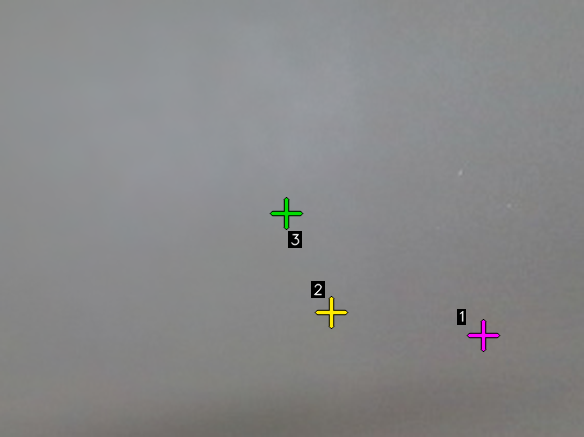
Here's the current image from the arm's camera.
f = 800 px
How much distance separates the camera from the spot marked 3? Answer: 54.6 cm.
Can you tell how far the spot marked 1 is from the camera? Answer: 55.0 cm.
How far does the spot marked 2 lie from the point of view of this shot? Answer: 54.5 cm.
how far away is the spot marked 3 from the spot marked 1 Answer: 15.9 cm.
